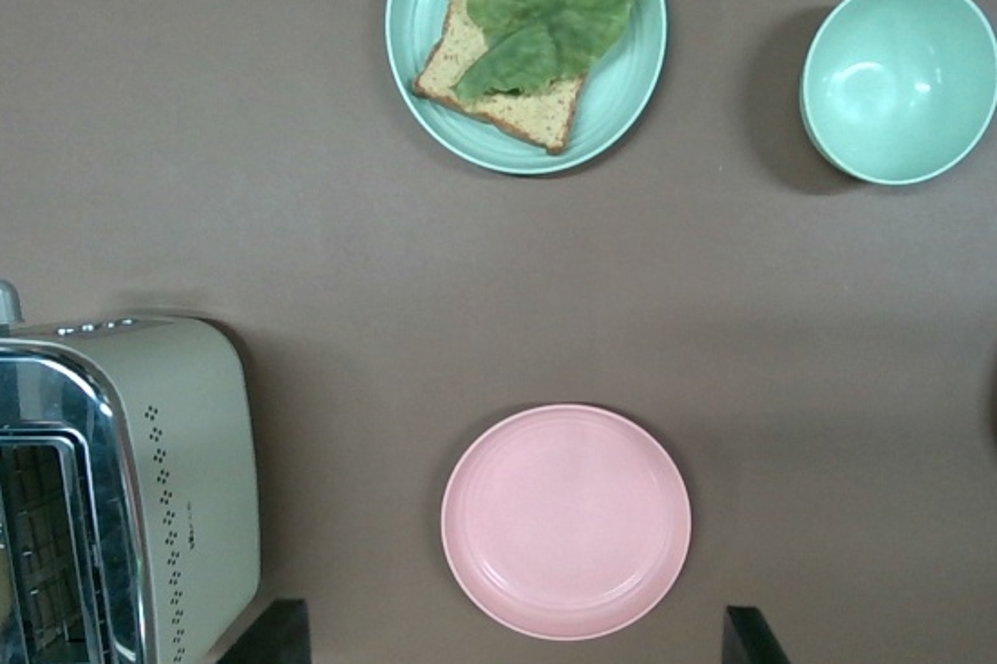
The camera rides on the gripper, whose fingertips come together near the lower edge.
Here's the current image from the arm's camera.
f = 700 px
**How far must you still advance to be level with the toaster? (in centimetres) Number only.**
22.7

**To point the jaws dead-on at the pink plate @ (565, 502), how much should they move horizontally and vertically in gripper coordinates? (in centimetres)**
1.3 right, then 7.6 down

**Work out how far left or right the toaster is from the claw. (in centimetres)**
24.0 left

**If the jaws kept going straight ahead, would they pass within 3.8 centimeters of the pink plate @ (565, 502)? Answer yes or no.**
no

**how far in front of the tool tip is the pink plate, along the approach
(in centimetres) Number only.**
41.0

